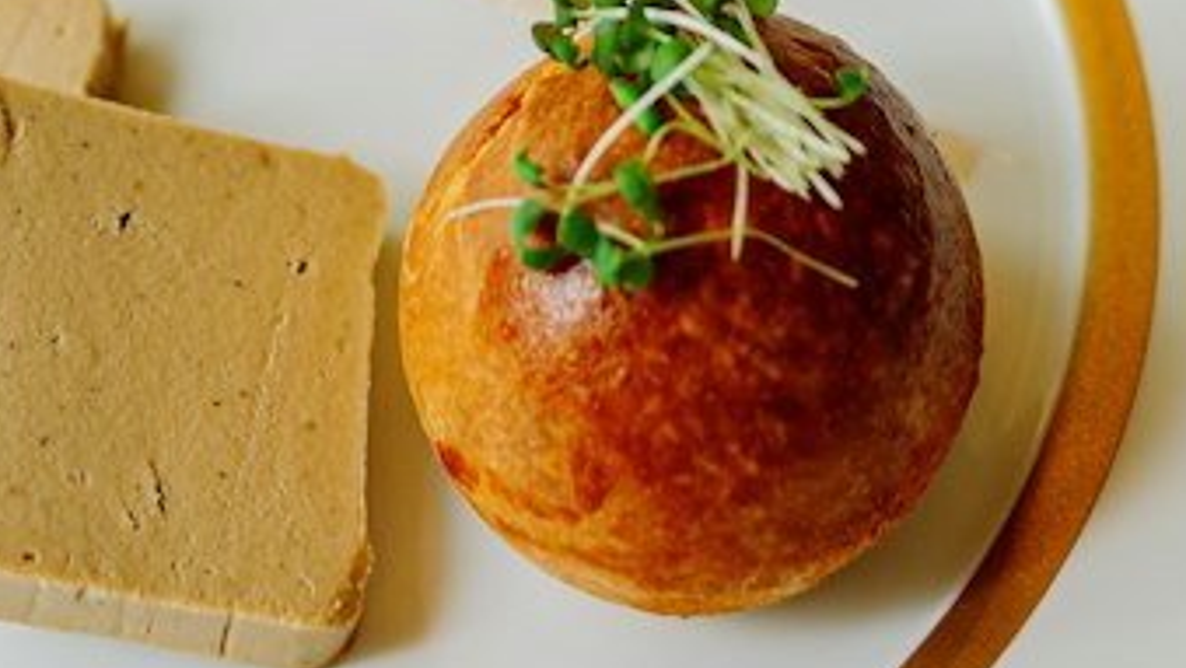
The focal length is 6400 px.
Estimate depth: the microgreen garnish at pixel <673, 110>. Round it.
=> around 59cm
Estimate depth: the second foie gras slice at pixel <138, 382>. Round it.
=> around 61cm
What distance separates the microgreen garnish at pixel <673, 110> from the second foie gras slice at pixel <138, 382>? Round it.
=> around 6cm
